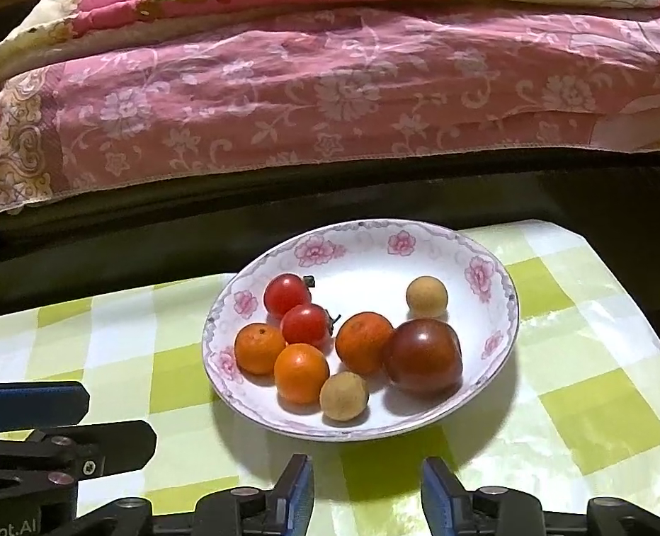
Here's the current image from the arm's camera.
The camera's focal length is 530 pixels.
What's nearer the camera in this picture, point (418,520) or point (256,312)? point (418,520)
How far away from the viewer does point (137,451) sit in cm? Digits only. 17.4
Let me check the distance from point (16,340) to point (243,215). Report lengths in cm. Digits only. 21.6
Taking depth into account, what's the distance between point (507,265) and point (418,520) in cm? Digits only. 19.8
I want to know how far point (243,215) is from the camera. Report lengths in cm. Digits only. 38.7
